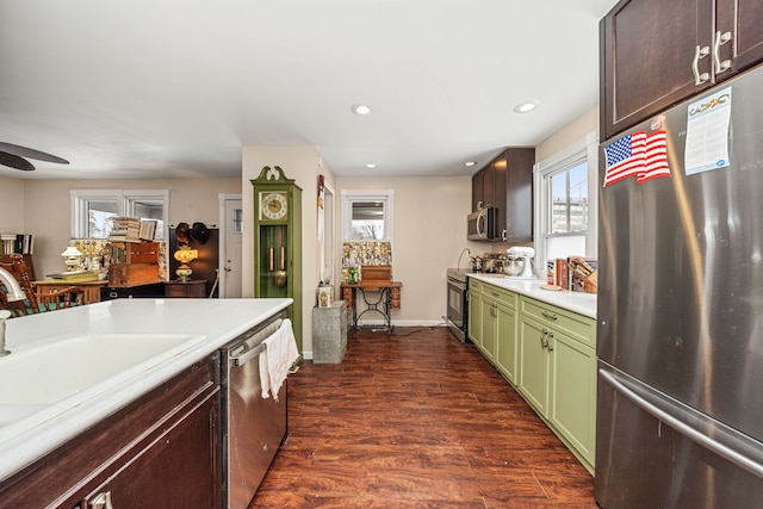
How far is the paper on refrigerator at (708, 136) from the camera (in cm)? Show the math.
Endpoints: (731, 86), (686, 174)
Actual span ≈ 30.7 cm
Span in pixels = √((731 - 686)² + (174 - 86)²) = 99 px
Focal length ≈ 300 px
Distance = focal length · actual span / span in pixels = 300 · 30.7 / 99 = 93.0 cm
